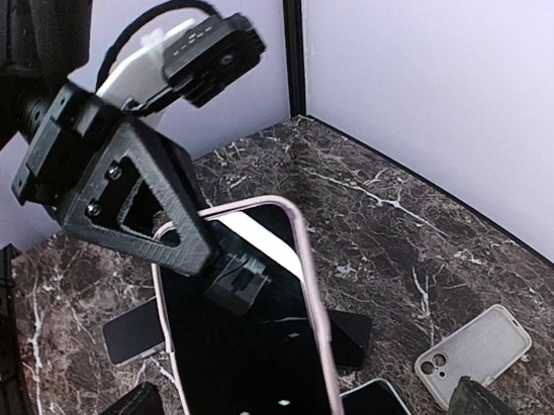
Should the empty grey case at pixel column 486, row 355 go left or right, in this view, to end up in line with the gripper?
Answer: left
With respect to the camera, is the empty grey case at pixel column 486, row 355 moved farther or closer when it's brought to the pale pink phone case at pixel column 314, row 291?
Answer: closer
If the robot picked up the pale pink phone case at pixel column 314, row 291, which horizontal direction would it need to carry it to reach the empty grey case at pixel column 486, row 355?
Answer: right
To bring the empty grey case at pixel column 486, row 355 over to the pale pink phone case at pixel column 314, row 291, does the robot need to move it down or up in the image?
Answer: up
